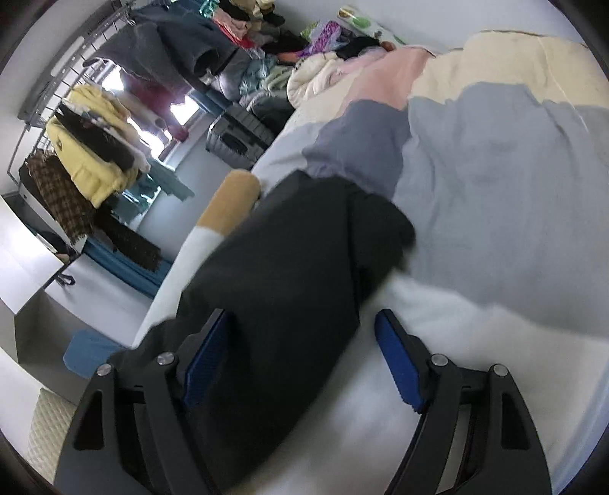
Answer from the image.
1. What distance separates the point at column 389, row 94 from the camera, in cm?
22.3 cm
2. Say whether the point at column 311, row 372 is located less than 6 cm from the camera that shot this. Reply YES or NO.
NO
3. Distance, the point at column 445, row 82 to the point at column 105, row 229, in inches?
56.6 in
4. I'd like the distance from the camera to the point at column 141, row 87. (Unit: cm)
86.5 cm
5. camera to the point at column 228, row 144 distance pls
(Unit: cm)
138.6 cm
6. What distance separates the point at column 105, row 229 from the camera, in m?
0.934 m
